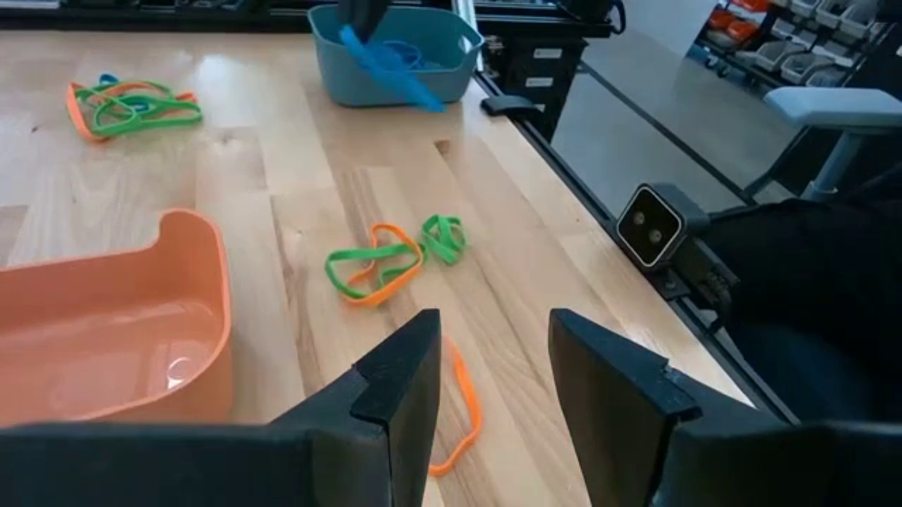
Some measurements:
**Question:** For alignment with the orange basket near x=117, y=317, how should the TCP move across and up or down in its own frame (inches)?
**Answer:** You'd move 7.1 inches to the left and 2.0 inches down.

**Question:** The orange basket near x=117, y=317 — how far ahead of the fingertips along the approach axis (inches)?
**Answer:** Something like 4.3 inches.

